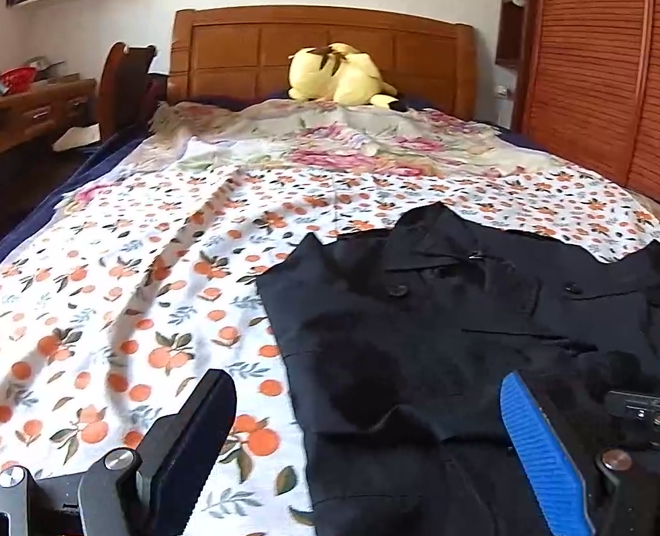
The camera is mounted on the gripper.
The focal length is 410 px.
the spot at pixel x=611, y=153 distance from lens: 106 centimeters.
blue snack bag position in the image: Not in view.
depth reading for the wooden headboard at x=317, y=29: 164 centimeters.
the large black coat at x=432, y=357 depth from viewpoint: 36 centimeters.
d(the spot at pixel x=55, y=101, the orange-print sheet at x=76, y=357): 153 centimeters.
